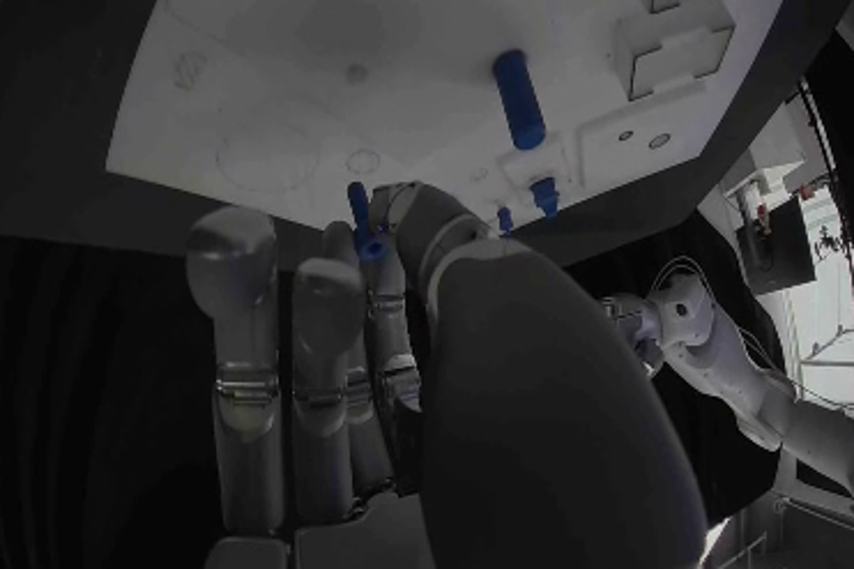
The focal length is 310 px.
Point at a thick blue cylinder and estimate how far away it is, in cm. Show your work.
Pixel: (512, 77)
Endpoints: (506, 54), (532, 147)
Apparent size = √((532 - 506)² + (147 - 54)²) = 97 px
Physical size ≈ 3.9 cm
Distance from the camera = focal length × physical size / apparent size = 310 × 3.9 / 97 = 12.5 cm
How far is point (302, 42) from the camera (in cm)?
9.2
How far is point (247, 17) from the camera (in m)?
0.074
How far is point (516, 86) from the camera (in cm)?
12.6
